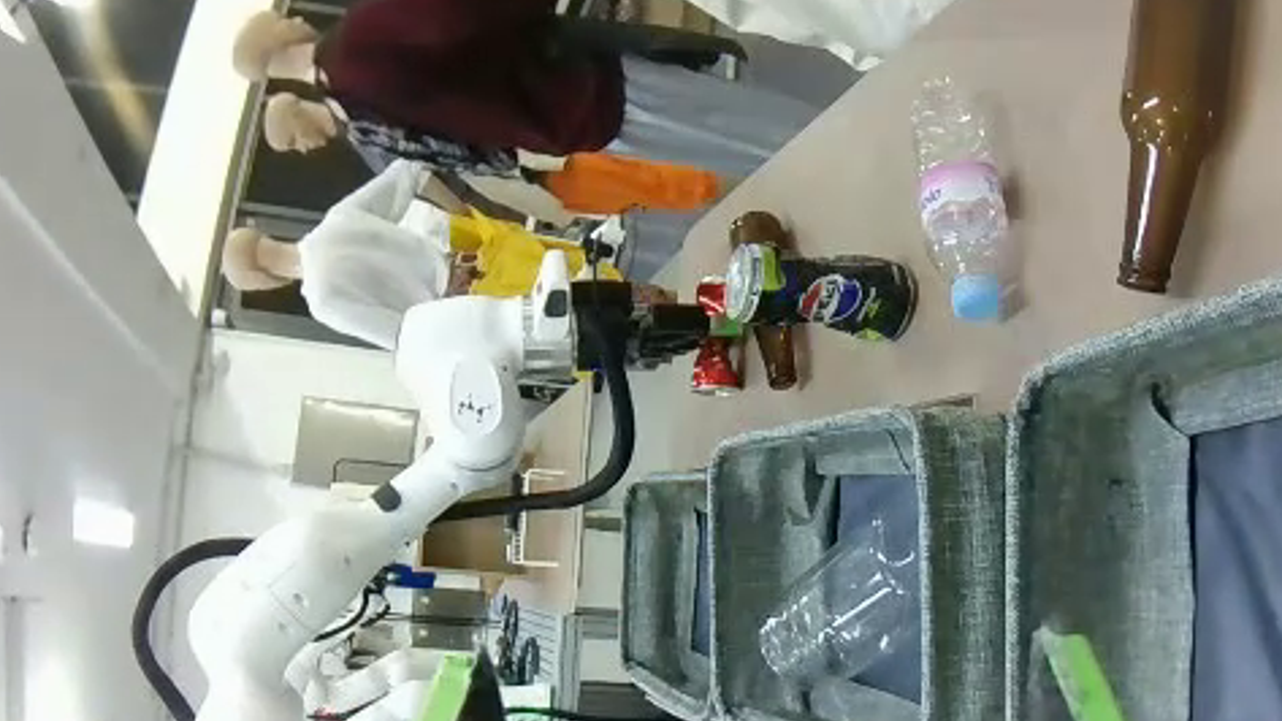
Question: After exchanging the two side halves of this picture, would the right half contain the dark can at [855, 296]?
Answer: No.

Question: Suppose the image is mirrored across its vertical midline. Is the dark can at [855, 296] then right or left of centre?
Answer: Left.

